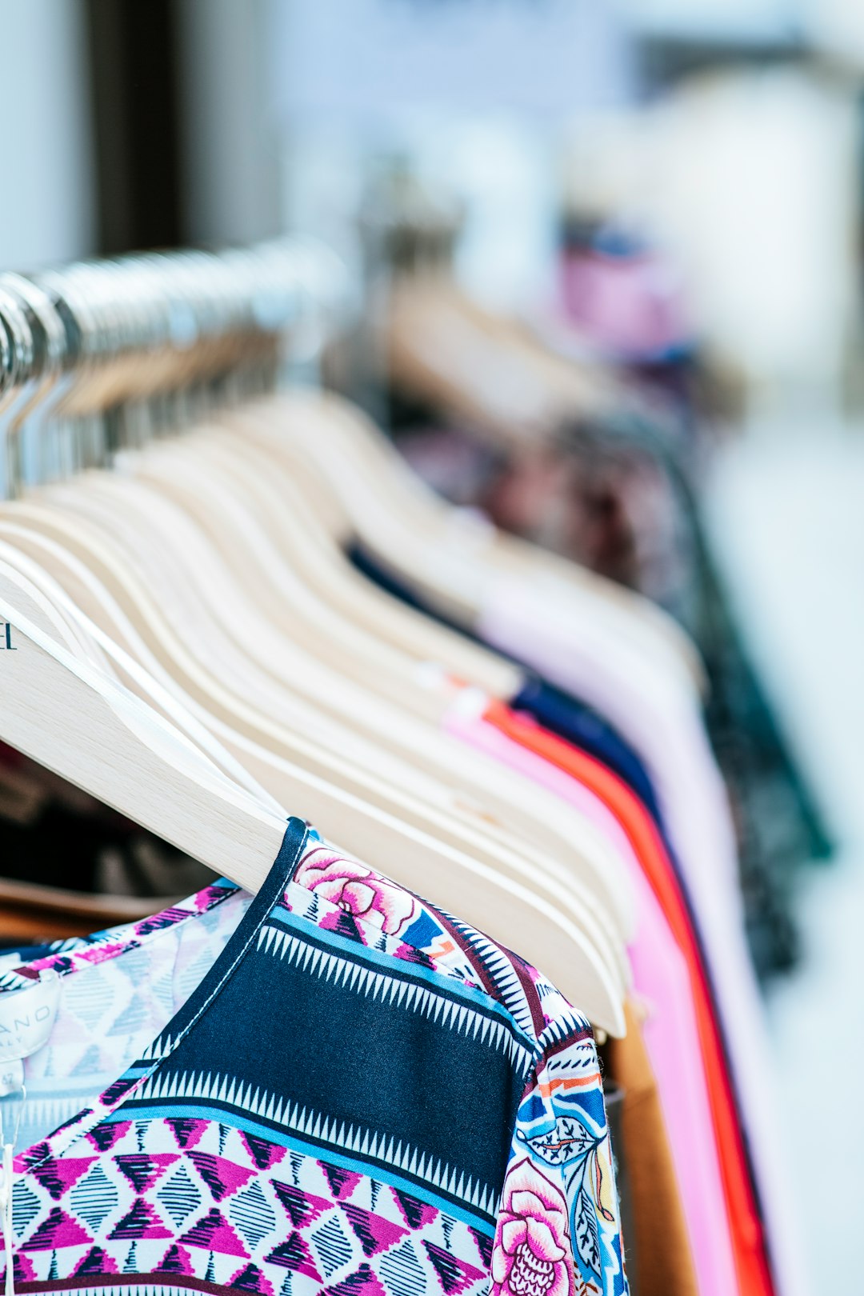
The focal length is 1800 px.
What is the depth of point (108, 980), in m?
0.518
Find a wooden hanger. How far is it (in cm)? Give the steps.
Pixel: (455, 754)
Opposite edges: (56, 495), (626, 900)
Apparent size = sqrt((626 - 56)**2 + (900 - 495)**2) = 699 px
Physical size ~ 23.0 cm
Depth = focal length * physical size / apparent size = 1800 * 23.0 / 699 = 59.2 cm
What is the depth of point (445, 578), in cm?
77.2
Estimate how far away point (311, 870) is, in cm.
49.3
